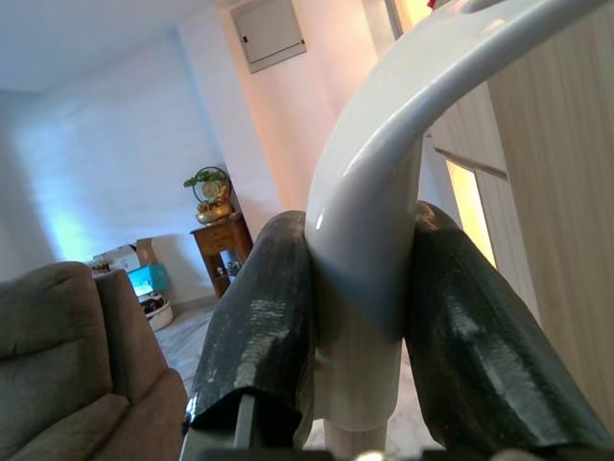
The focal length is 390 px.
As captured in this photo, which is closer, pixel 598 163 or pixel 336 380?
pixel 336 380

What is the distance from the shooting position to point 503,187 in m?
0.889

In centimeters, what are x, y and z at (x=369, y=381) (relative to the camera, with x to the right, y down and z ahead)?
(1.4, 3.6, 8.8)

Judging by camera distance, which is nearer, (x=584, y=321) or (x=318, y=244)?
(x=318, y=244)

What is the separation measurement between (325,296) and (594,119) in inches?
35.99

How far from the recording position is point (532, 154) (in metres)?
0.800

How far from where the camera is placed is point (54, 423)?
3.128 feet

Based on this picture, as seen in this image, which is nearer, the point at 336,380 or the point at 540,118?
the point at 336,380

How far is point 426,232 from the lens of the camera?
73mm

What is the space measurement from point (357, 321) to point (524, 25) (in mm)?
62

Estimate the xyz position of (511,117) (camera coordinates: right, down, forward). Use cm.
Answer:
(40.9, -21.4, 78.6)

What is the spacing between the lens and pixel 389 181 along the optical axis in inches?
2.48

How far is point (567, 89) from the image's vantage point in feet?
2.473

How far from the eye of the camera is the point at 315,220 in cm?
7.0

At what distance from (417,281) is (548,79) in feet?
2.838

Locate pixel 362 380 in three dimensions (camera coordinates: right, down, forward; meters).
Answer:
(0.012, 0.035, 0.087)

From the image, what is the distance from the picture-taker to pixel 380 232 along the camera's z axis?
0.215 ft

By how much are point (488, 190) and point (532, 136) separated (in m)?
0.272

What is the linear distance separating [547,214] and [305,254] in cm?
91.0

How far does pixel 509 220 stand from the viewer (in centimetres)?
90.5

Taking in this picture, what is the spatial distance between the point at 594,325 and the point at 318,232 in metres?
1.051
